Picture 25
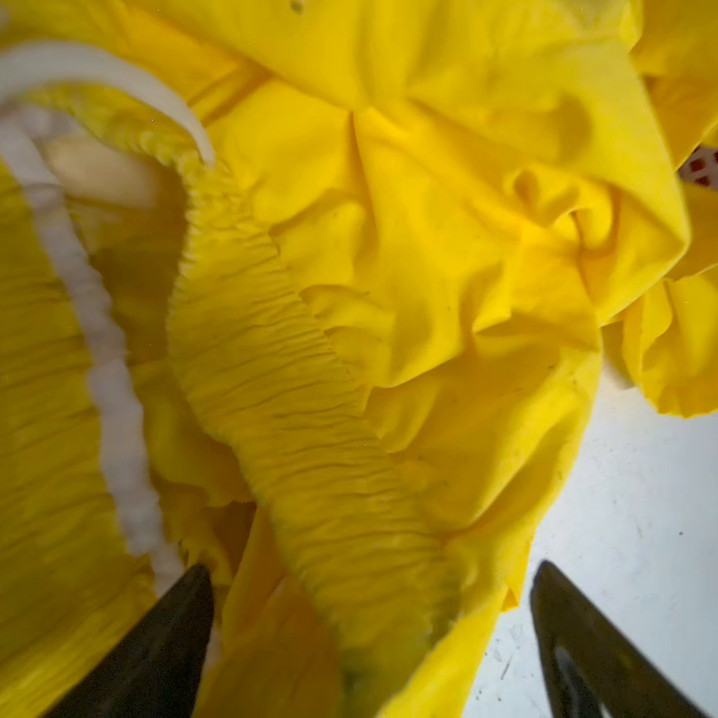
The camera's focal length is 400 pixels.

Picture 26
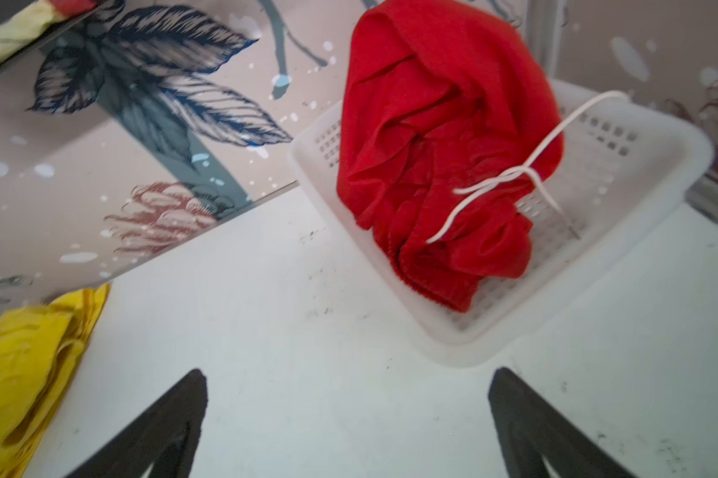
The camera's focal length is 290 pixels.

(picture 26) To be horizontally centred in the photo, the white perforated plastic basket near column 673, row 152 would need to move left.
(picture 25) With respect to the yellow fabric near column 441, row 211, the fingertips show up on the left side of the frame.
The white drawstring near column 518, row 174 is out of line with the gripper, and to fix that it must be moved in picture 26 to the left.
